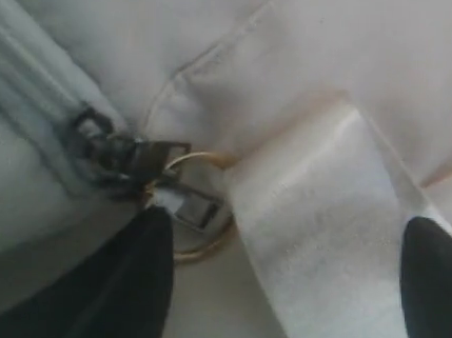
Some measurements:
Please state the horizontal and vertical adjustment that aligns the gripper's axis with the soft duffel bag located at column 375, row 12.
(A) left by 2.3 centimeters and up by 5.0 centimeters (B) right by 2.3 centimeters and down by 5.0 centimeters (C) right by 2.3 centimeters and up by 5.0 centimeters (D) left by 2.3 centimeters and down by 5.0 centimeters
C
tcp to the soft duffel bag located at column 375, row 12 along the approach axis, how far
(A) 3.4 centimeters (B) 2.1 centimeters (C) 5.6 centimeters (D) 9.3 centimeters
A
